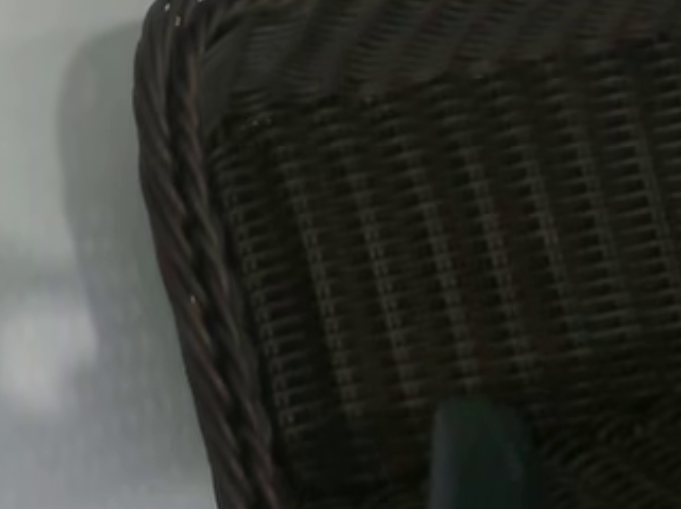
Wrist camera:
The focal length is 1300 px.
**Question:** Checking: how far is the spot at pixel <616, 155> from my camera right now? I need it in millimeters. Tell me briefly.
**Answer:** The range from the camera to the spot at pixel <616, 155> is 466 millimeters.

**Question:** Checking: how far is the spot at pixel <429, 170> from my camera right now? I need it in millimeters. Tell me briefly.
**Answer:** The range from the camera to the spot at pixel <429, 170> is 443 millimeters.

**Question:** Checking: how far is the spot at pixel <671, 437> from my camera right now? I need it in millimeters. Tell me briefly.
**Answer:** The range from the camera to the spot at pixel <671, 437> is 441 millimeters.

**Question:** Checking: how far is the spot at pixel <308, 488> from my camera right now? I need it in millimeters. Tell me briefly.
**Answer:** The range from the camera to the spot at pixel <308, 488> is 418 millimeters.

**Question:** Checking: how far is the spot at pixel <658, 189> from my camera right now? I need it in millimeters. Tell me briefly.
**Answer:** The range from the camera to the spot at pixel <658, 189> is 469 millimeters.

**Question:** Checking: how far is the spot at pixel <457, 28> from my camera right now? I need it in millimeters. Tell me briefly.
**Answer:** The range from the camera to the spot at pixel <457, 28> is 409 millimeters.

